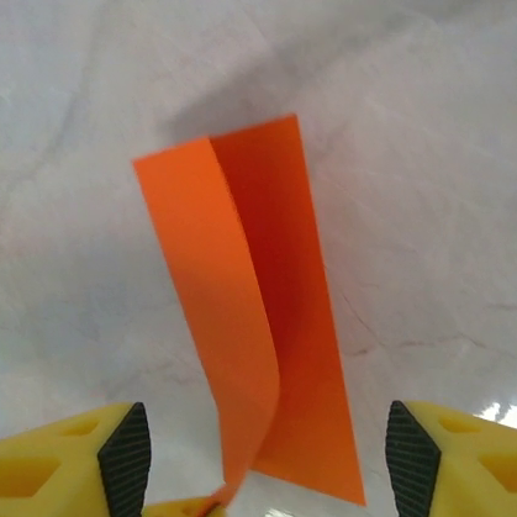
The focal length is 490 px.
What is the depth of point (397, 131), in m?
0.185
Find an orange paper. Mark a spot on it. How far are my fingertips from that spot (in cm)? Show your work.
Where the fingertips would meet: pixel (267, 426), depth ≈ 9.3 cm
Orange paper: pixel (228, 198), depth ≈ 23.9 cm
Ahead = object depth − fingertip depth = 23.9 − 9.3 = 14.6 cm
Right of the fingertips ≈ -1.7 cm
Down from the fingertips ≈ -5.7 cm
Straight-line distance = √(ahead² + right² + down²) = √(14.6² + (-1.7)² + (-5.7)²) = 15.8 cm
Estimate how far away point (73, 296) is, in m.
0.383
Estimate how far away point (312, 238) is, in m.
0.221
